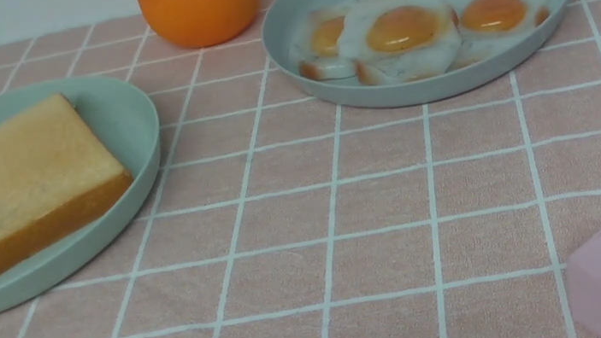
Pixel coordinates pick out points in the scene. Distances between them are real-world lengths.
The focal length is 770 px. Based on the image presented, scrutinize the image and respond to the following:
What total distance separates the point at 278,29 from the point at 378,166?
0.527 ft

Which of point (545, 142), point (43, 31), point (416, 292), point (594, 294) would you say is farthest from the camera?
point (43, 31)

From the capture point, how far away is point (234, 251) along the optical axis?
0.374m

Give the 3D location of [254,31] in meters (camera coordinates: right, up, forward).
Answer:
(-0.030, 0.093, 0.546)

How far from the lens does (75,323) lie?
0.366 metres

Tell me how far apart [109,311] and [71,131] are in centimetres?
11.7

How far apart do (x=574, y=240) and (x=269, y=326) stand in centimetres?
13.4

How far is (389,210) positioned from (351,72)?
0.129 meters

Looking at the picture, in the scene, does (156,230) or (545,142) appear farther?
(156,230)

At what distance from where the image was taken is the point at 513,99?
402 millimetres

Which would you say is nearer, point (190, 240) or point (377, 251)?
point (377, 251)

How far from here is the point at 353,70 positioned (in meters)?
0.466

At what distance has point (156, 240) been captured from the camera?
1.306 feet

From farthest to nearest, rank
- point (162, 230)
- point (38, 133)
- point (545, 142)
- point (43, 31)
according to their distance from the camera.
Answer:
point (43, 31) → point (38, 133) → point (162, 230) → point (545, 142)

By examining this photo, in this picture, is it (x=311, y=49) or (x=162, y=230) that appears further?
(x=311, y=49)

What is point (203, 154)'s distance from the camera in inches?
17.56

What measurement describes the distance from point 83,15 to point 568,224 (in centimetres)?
43.2

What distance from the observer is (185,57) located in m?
0.545

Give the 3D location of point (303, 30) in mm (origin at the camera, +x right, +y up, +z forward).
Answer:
(3, 90, 515)

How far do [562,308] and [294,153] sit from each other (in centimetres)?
18.1

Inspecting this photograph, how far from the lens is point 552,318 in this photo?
28.7 centimetres

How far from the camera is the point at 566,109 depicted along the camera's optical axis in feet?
1.256

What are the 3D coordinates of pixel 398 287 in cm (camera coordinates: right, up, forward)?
(4.1, -5.0, 32.5)
